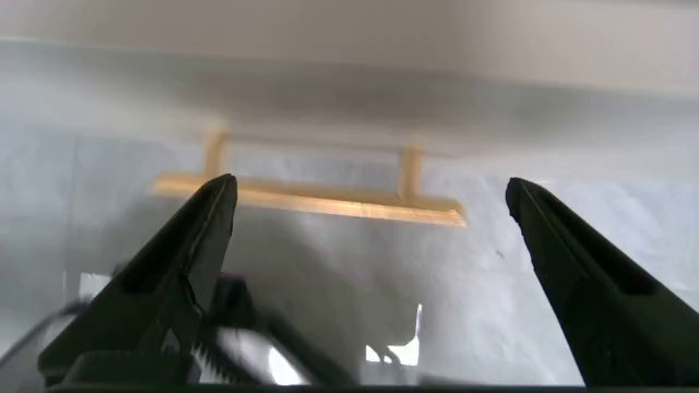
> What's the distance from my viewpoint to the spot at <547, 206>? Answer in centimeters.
Approx. 10.5 cm
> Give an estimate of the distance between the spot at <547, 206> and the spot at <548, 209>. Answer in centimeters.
Approx. 0.1 cm
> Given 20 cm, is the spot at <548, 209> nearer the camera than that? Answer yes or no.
Yes
